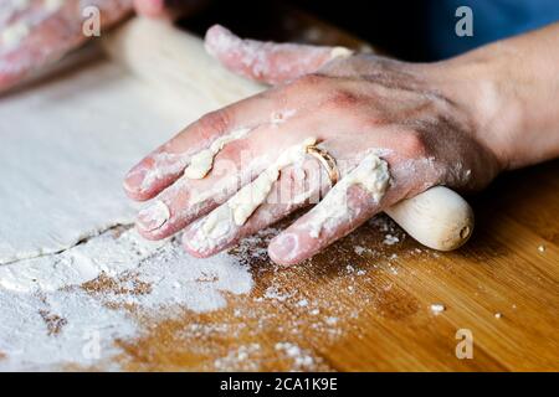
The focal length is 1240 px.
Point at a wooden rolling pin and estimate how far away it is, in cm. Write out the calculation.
Position in the image: (225, 87)
Endpoints: (111, 32), (468, 236)
Size in pixels = sqrt((468 - 111)^2 + (236 - 32)^2) = 411 px
True size ≈ 22.4 cm
Distance = focal length * true size / size in pixels = 1240 * 22.4 / 411 = 67.6 cm
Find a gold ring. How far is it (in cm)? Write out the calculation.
Position in the image: (326, 163)
Endpoints: (312, 145), (338, 180)
Size in pixels = sqrt((338 - 312)^2 + (180 - 145)^2) = 44 px
True size ≈ 1.9 cm
Distance = focal length * true size / size in pixels = 1240 * 1.9 / 44 = 53.5 cm
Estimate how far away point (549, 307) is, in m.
0.53
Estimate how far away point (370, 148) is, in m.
0.54
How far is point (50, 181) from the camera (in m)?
0.61
